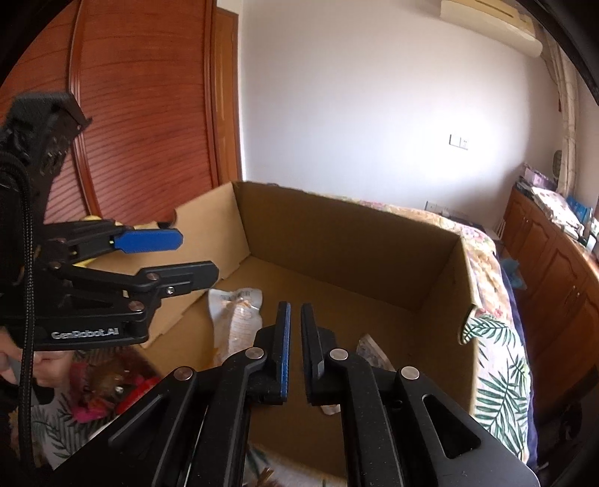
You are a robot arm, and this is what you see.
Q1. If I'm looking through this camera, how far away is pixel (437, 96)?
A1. It's 118.7 centimeters away.

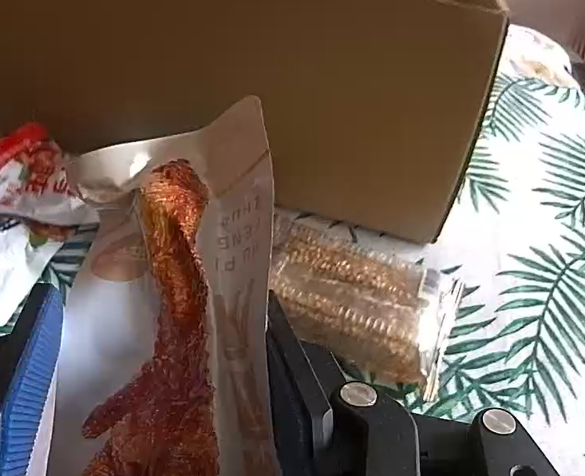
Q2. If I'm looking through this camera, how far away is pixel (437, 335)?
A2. It's 19.8 centimeters away.

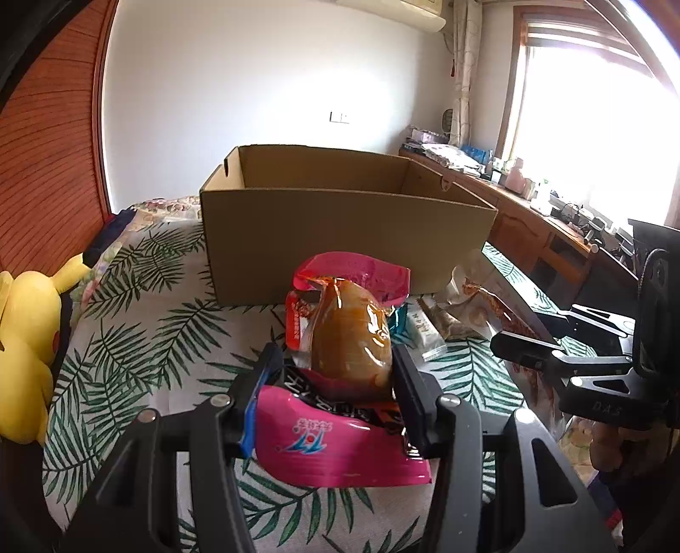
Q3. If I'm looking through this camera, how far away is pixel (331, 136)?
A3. It's 186.6 centimeters away.

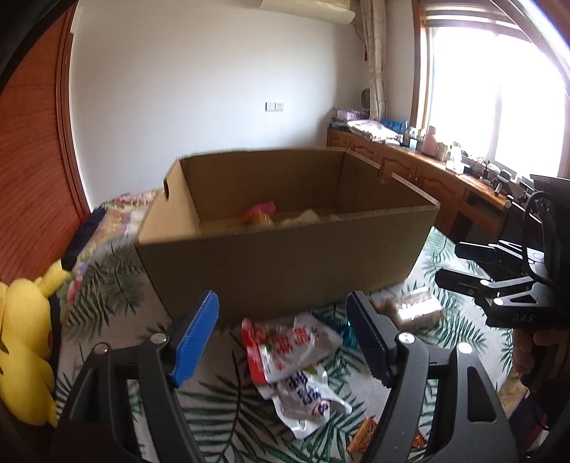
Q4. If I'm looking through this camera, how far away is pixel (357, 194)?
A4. It's 36.6 centimeters away.

